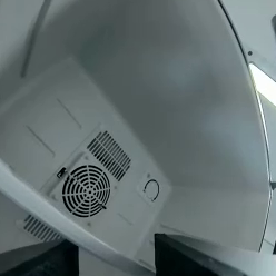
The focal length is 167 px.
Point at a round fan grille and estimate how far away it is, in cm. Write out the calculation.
Position in the image: (86, 189)
Edge pixels: (86, 165), (86, 217)
Size in the image = 217 − 165 = 52 px
Actual size ≈ 8.0 cm
Distance from the camera = focal length × actual size ÷ size in the image = 167 × 8.0 ÷ 52 = 25.7 cm
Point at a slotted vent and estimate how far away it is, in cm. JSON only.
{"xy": [111, 156], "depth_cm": 28.3}
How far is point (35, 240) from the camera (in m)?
0.203
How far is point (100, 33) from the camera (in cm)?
18.8
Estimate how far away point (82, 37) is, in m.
0.191
